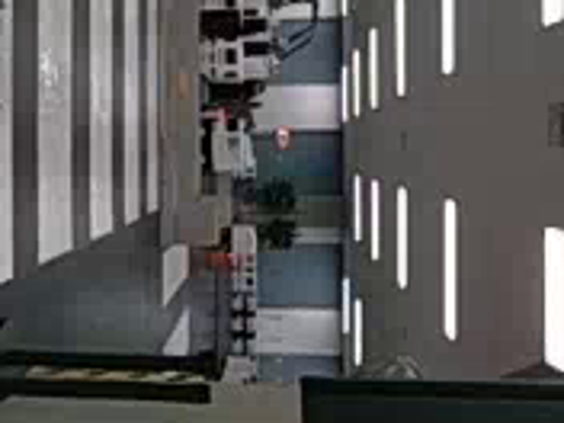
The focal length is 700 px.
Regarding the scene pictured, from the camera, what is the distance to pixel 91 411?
265.1 centimetres

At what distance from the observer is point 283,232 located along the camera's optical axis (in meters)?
13.575

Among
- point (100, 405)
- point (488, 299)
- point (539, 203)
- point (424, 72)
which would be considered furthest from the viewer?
point (424, 72)

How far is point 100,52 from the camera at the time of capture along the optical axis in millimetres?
4254

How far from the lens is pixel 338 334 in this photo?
13772 millimetres

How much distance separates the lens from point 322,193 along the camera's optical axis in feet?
44.934

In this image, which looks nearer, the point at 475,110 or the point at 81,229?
the point at 81,229

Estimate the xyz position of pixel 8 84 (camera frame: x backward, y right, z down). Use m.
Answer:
(-2.751, -1.148, -0.528)

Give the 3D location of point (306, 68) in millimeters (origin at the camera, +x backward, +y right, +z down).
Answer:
(-13182, 412, -2690)

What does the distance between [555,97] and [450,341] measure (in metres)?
3.028

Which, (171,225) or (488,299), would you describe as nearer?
(488,299)

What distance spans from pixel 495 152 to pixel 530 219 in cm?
83.4

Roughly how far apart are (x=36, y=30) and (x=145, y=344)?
3.510m

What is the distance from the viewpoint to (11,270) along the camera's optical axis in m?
2.848

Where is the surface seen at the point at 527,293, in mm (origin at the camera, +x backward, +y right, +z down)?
(-4805, 1513, 501)

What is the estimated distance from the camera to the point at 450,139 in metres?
6.596

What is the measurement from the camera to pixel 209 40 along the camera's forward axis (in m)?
9.168

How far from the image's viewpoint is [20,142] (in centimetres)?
291.6

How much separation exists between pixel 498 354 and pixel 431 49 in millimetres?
3252

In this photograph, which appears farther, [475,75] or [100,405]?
[475,75]

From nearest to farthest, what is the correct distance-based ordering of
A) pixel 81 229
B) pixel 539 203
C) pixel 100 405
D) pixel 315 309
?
pixel 100 405
pixel 81 229
pixel 539 203
pixel 315 309

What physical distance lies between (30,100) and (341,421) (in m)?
2.097

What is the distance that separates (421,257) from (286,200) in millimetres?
5803
